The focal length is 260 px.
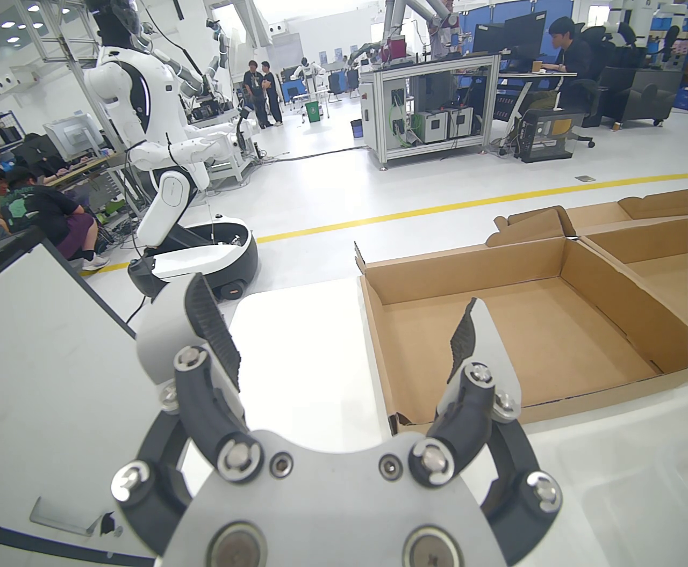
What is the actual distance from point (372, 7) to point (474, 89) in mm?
3228

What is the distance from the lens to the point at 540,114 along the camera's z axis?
2.244m

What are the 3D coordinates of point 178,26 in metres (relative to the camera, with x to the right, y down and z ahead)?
(-2.658, -4.419, 3.936)

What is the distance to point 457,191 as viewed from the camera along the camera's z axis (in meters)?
2.212

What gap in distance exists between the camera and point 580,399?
0.716ft

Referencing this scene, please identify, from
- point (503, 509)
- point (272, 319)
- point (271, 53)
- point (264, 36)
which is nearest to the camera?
point (503, 509)

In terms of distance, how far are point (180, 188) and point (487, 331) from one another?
60.91 inches

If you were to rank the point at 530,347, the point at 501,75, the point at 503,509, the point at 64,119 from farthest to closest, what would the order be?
the point at 64,119, the point at 501,75, the point at 530,347, the point at 503,509

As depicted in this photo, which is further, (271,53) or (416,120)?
(271,53)

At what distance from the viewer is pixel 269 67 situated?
514.9cm

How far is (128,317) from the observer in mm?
1701

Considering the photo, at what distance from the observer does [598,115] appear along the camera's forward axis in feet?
9.386

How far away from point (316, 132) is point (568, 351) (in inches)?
215.13

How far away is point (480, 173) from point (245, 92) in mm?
5120

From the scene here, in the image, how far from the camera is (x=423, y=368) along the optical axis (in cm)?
31.9

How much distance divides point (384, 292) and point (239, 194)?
319.8 centimetres

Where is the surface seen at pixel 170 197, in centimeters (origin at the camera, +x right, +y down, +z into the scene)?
(-85.6, -46.3, 130.0)

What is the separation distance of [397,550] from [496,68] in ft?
11.605

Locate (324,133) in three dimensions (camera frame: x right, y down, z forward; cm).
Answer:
(-20.7, -282.8, 466.2)

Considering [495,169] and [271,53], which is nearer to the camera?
[495,169]

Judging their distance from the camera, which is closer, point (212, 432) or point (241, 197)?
point (212, 432)

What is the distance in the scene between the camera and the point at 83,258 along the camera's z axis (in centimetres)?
224.8

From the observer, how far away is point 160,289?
1.398 metres
